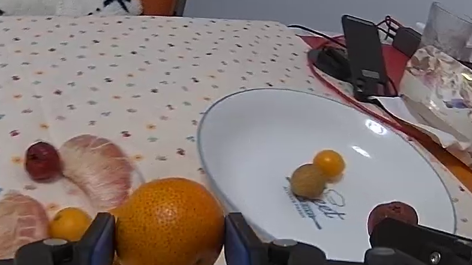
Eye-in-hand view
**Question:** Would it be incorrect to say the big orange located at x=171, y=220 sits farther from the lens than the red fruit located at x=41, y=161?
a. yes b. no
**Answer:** a

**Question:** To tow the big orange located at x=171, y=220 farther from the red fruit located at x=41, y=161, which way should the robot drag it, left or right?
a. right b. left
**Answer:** a

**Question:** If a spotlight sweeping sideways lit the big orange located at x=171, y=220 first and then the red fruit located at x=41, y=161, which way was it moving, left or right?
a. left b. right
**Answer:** a

